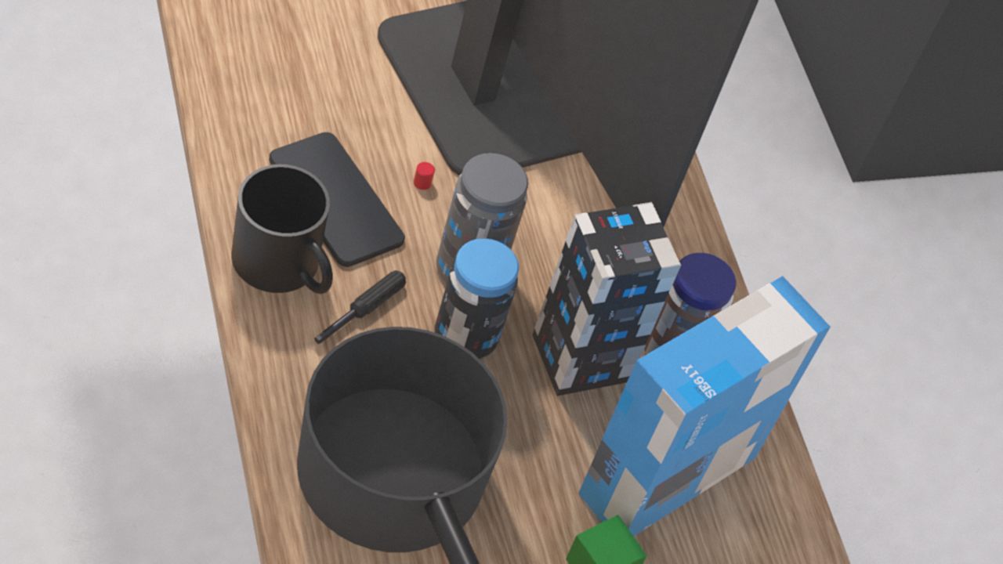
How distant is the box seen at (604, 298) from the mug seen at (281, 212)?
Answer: Approx. 1.1 ft.
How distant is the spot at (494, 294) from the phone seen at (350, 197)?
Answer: Approx. 0.8 ft.
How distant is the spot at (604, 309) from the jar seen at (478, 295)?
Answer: Approx. 0.4 ft.
